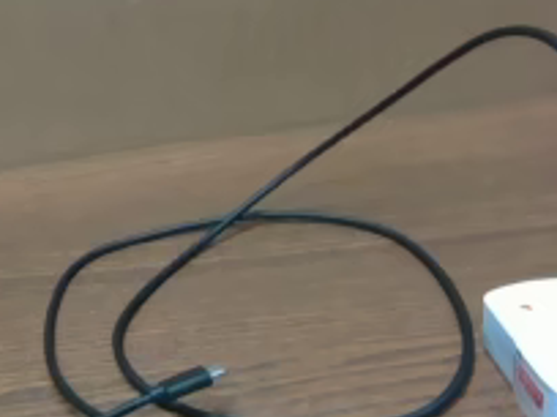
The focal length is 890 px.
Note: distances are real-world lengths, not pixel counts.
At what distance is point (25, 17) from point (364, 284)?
28.5 centimetres

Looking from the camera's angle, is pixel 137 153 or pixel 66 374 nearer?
pixel 66 374

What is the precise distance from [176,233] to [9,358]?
13.3 centimetres

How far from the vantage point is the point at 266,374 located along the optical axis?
0.398 m

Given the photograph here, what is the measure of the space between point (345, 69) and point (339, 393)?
0.966 ft

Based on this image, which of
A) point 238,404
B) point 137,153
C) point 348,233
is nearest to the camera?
point 238,404

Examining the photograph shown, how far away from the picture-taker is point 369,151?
592mm

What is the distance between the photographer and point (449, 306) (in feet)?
1.439

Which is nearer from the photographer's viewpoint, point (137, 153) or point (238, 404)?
point (238, 404)

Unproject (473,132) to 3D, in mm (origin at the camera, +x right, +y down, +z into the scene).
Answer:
(117, -48, 606)

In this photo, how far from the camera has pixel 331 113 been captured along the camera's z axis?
638mm

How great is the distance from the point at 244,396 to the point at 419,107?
0.316m

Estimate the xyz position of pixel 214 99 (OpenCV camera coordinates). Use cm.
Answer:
(-4.5, -7.5, 61.9)

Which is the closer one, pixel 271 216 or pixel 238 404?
pixel 238 404

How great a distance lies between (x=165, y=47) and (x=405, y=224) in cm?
20.2

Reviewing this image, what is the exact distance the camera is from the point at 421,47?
2.060 ft

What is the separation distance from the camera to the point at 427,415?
1.218ft

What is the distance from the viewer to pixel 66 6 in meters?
0.572

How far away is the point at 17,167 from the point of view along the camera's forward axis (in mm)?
611

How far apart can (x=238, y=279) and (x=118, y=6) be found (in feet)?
0.724

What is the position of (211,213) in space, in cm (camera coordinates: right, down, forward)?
(-4.0, 0.3, 53.0)

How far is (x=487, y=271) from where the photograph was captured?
0.464 m

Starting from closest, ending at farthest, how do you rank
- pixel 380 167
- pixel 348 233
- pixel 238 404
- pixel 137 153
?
1. pixel 238 404
2. pixel 348 233
3. pixel 380 167
4. pixel 137 153
